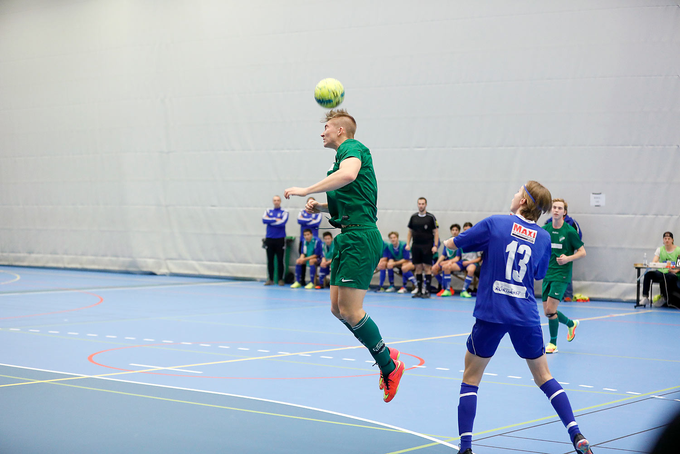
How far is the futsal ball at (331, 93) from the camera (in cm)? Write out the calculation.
Opposite edges: (329, 77), (329, 108)
Actual span: about 28.0 cm
Apparent span = 108 - 77 = 31 px
Focal length: about 740 px
Depth = focal length * actual span / apparent span = 740 * 28.0 / 31 = 668.4 cm
